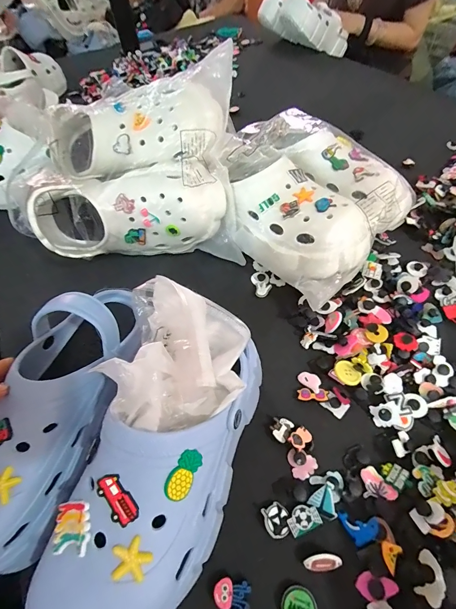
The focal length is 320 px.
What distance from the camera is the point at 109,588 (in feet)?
0.66

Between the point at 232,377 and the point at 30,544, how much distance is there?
0.662 ft

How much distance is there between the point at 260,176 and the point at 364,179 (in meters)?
0.14

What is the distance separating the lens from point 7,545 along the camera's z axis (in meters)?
0.24

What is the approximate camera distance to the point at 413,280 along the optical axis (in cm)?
39.5

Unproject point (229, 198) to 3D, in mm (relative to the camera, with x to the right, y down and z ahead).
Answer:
(2, -148, 440)

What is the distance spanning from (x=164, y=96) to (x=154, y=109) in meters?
0.03

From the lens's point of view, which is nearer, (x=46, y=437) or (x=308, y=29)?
(x=46, y=437)

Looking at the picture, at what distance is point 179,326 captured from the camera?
24.6 centimetres

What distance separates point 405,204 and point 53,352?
47.4 cm

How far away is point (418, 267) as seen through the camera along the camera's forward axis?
0.43 m

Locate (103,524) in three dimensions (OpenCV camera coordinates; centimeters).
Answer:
(-8.4, 14.8, 21.4)

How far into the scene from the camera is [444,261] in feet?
1.43

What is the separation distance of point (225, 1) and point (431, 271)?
5.984 feet

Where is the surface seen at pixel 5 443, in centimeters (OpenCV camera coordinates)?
(-17.3, 10.8, 24.6)

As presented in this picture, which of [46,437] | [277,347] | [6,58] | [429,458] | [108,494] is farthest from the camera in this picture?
[6,58]

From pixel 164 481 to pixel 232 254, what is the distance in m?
0.31

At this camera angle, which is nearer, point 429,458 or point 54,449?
point 54,449

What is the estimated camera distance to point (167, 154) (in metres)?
0.41

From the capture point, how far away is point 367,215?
0.38 meters

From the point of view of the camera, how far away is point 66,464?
269 millimetres

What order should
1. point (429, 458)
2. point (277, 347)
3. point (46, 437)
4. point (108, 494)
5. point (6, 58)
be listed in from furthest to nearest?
1. point (6, 58)
2. point (277, 347)
3. point (429, 458)
4. point (46, 437)
5. point (108, 494)

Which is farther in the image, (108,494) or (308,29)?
(308,29)
